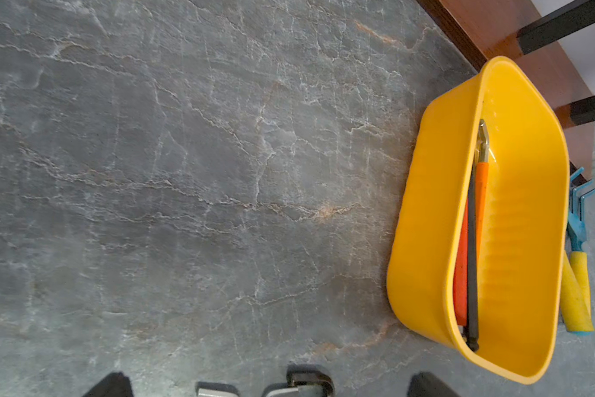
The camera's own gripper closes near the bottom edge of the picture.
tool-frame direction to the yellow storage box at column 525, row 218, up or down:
down
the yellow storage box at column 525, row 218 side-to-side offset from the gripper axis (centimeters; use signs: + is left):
-27.1
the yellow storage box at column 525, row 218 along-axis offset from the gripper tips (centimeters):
20.9
